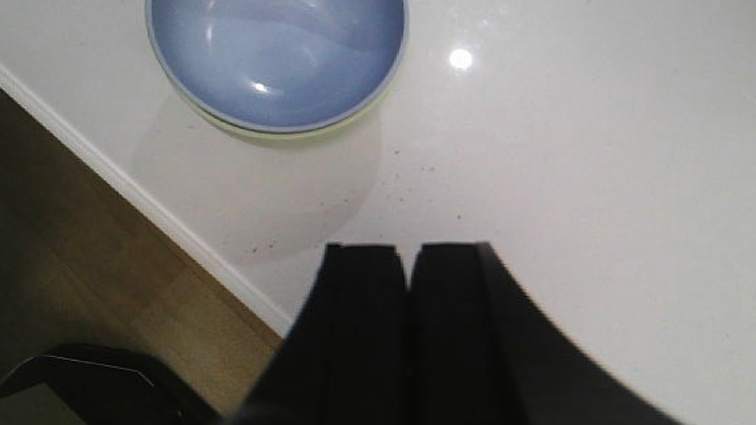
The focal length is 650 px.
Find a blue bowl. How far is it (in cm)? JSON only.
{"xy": [277, 4], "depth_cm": 39.8}
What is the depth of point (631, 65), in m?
0.434
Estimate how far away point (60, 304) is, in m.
1.045
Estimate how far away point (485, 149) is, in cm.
39.8
